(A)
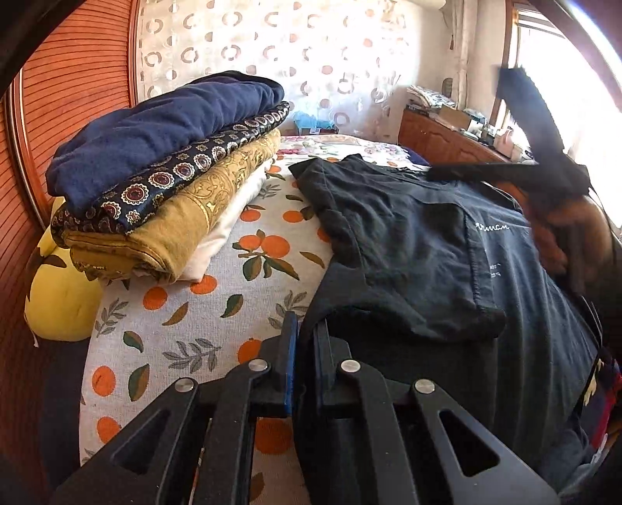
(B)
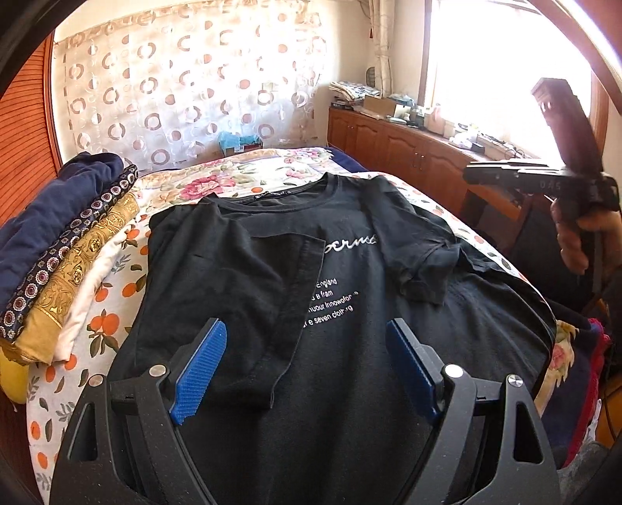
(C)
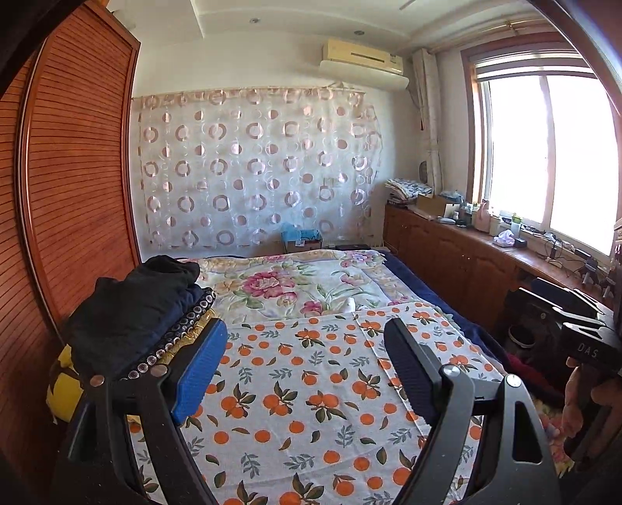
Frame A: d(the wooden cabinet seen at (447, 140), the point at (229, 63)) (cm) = 174.8
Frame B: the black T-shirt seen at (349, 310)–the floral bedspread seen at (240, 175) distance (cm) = 102.9
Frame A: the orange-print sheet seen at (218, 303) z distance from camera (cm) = 15.4
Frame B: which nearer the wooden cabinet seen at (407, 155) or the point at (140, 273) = point at (140, 273)
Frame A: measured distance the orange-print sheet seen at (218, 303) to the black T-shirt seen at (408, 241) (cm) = 16.8
